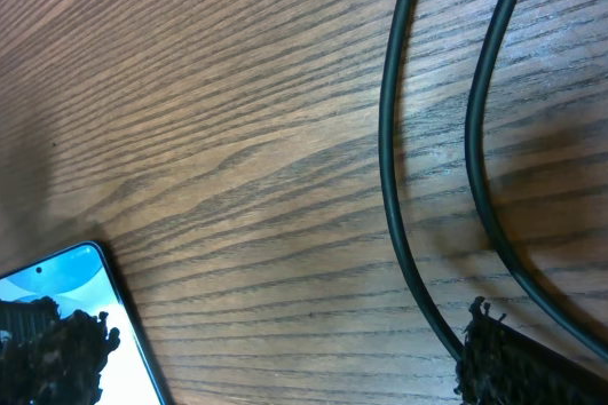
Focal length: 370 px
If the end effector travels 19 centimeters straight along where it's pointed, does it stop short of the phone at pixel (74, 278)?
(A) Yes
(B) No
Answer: B
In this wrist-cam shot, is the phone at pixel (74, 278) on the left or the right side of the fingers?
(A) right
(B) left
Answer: B
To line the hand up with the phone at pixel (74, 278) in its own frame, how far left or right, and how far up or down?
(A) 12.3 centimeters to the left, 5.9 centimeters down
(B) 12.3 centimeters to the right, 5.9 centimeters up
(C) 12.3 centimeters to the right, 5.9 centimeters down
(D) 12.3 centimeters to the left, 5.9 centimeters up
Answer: A
